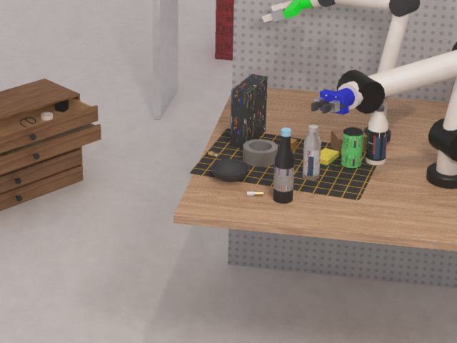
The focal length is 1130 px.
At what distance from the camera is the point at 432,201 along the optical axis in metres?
3.471

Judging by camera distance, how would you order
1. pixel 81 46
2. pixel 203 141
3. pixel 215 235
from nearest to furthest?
1. pixel 215 235
2. pixel 203 141
3. pixel 81 46

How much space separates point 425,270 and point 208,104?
6.876ft

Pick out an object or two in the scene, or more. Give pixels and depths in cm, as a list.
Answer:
- can [352,148]: 363.4 cm
- sponge [328,156]: 369.0 cm

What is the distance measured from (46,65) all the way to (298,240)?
275.1cm

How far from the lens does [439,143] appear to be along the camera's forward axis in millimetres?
3525

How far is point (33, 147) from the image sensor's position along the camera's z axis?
4.868 metres

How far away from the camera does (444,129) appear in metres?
3.520

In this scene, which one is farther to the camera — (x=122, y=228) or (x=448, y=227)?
(x=122, y=228)

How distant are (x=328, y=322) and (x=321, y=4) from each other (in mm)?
1220

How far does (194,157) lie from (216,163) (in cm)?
202.4

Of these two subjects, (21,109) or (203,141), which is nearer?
(21,109)

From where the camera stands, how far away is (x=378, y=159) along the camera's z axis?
3691mm

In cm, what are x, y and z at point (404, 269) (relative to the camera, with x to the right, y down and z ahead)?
(70.5, 39.3, 454.3)

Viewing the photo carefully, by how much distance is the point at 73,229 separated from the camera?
4919 millimetres

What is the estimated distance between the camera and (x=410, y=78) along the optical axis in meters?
3.409

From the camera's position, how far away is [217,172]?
11.585 feet

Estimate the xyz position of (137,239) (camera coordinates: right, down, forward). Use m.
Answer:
(-0.389, 0.292, 4.850)
